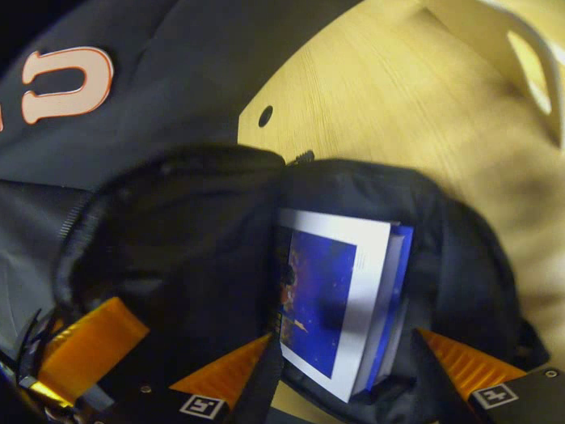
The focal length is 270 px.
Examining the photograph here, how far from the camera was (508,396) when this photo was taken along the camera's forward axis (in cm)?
3.7

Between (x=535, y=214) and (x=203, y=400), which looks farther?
(x=535, y=214)

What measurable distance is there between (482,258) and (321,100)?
13.25 inches

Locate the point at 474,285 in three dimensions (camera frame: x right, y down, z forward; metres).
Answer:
(0.125, 0.054, 0.130)

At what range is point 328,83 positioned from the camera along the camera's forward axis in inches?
14.09

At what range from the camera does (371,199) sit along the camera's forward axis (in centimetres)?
21.8

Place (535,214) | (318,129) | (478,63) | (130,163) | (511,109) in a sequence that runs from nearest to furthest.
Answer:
(535,214)
(511,109)
(478,63)
(318,129)
(130,163)

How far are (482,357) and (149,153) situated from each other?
876 mm

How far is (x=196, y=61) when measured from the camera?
1.461 feet

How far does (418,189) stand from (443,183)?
0.081 ft

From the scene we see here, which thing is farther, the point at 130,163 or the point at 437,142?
the point at 130,163

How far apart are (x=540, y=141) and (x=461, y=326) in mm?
168

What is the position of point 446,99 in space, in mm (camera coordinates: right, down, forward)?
(147, -127, 189)

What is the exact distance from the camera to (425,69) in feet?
0.694

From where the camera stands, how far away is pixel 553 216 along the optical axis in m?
0.100

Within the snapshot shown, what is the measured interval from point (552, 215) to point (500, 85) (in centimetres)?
13.8

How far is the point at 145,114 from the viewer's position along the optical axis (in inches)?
22.10

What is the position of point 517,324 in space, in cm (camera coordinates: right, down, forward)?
(15.3, 8.4, 10.3)

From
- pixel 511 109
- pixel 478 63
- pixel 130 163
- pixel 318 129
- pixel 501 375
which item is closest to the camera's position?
pixel 501 375

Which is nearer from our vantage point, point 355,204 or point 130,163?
point 355,204

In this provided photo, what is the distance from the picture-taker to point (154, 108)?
0.553 metres

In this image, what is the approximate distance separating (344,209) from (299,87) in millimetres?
328

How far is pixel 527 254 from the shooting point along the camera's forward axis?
0.373ft
